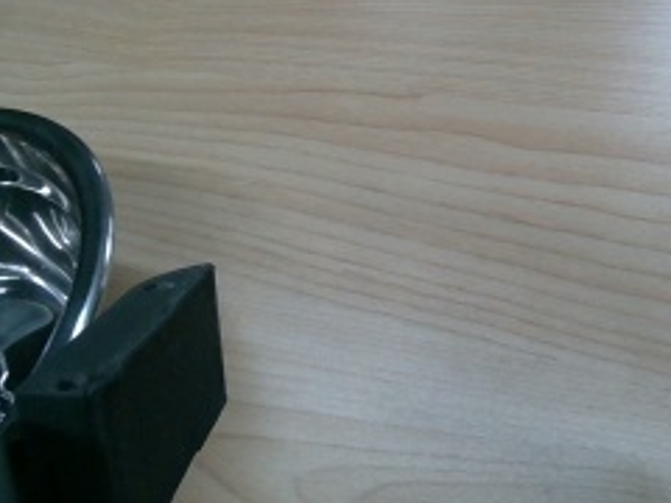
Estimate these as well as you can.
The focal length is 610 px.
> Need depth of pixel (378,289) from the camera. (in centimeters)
16.3 centimeters or so.
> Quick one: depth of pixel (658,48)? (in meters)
It's about 0.190 meters away.
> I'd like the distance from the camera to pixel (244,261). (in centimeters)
Its depth is about 18.2 centimeters.
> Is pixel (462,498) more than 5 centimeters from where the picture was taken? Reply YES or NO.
YES
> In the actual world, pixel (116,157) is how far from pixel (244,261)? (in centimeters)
Just about 7.6 centimeters.
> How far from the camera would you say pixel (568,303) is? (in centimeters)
It's roughly 14.6 centimeters from the lens.
